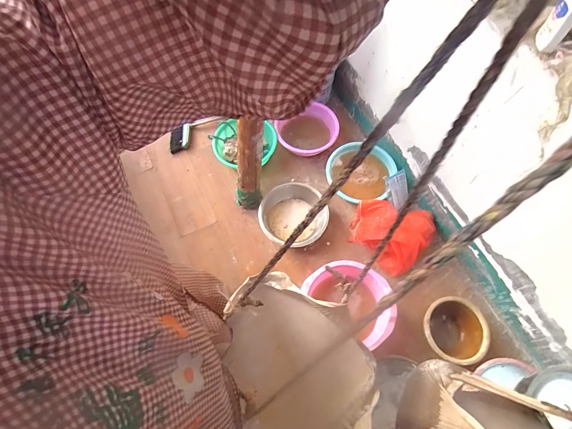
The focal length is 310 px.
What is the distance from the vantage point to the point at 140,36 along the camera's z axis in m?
0.169

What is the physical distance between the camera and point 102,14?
0.159 m

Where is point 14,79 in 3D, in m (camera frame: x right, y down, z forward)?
(-0.151, -0.075, 0.176)

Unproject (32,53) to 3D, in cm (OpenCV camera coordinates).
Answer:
(-14.4, -9.2, 18.0)

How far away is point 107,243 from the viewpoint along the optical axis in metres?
0.268

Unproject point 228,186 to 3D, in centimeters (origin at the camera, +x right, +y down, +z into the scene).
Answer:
(-30.8, -15.0, 167.8)

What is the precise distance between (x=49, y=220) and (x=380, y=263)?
139.6 cm

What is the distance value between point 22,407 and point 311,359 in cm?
58.9

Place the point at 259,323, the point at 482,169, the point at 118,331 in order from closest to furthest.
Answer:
the point at 118,331 → the point at 259,323 → the point at 482,169

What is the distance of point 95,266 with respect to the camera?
0.237 m

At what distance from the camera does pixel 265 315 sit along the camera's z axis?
2.379 ft

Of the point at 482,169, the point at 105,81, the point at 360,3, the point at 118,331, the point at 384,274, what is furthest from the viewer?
the point at 384,274

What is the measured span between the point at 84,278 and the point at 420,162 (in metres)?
1.586

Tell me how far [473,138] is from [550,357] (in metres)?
0.982

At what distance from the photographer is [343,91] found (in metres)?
1.852

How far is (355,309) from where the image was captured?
54.64 inches

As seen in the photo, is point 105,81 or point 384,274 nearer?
point 105,81

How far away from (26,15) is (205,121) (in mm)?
1743

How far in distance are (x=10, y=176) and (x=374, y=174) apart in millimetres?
1556

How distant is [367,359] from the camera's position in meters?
0.666

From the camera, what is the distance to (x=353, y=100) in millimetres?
1816

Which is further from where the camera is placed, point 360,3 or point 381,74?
point 381,74

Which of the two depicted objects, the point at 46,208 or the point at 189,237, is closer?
the point at 46,208
